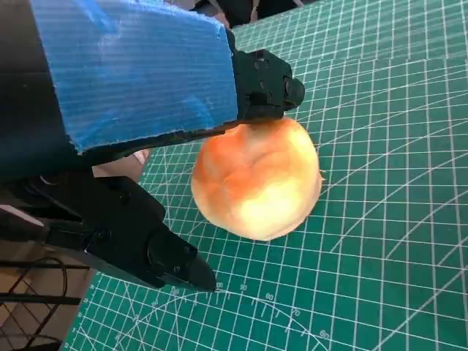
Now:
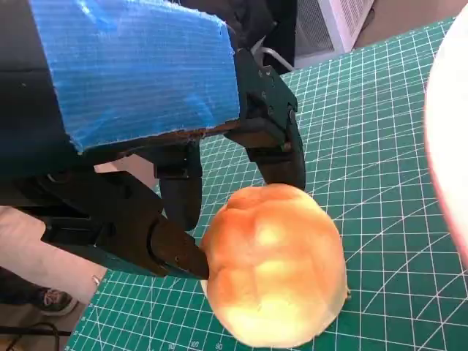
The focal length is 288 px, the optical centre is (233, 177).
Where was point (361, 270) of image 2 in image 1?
[388, 220]
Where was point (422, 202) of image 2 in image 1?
[454, 155]
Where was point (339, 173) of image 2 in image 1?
[366, 122]
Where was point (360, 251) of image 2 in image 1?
[387, 201]
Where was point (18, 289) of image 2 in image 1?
[19, 228]
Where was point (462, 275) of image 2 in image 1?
out of view
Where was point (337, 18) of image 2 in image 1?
out of view
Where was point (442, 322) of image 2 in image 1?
[467, 268]
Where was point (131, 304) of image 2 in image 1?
hidden
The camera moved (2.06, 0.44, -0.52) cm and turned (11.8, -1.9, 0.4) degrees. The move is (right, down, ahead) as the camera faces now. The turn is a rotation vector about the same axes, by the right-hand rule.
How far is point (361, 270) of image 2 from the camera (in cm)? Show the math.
In image 1: (388, 220)
Lens distortion: small
Corrected for the turn = (388, 220) rotated by (-11.8, 1.9, -0.4) degrees = (410, 284)
Disparity in x = 410 - 361 = 49 px
Pixels from centre = 410 - 233 = 177 px
Depth = (focal length * move right - pixels from centre * move ahead) / disparity = (288 * 2.06 - 177 * (-0.52)) / 49 = (593.28 - (-92.04)) / 49 = 685.32 / 49 = 14.0 cm
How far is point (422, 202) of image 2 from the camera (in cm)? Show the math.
In image 1: (454, 155)
Lens distortion: small
Corrected for the turn = (454, 155) rotated by (-11.8, 1.9, -0.4) degrees = (471, 213)
Disparity in x = 471 - 422 = 49 px
Pixels from centre = 471 - 233 = 238 px
Depth = (focal length * move right - pixels from centre * move ahead) / disparity = (288 * 2.06 - 238 * (-0.52)) / 49 = (593.28 - (-123.76)) / 49 = 717.04 / 49 = 14.6 cm
